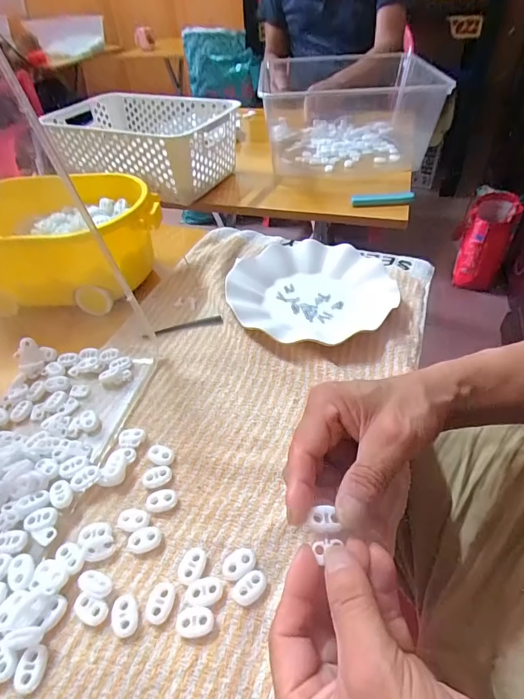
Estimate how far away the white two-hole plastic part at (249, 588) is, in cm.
25.6
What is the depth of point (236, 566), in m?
0.265
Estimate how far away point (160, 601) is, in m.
0.252
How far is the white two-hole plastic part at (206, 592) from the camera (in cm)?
25.5
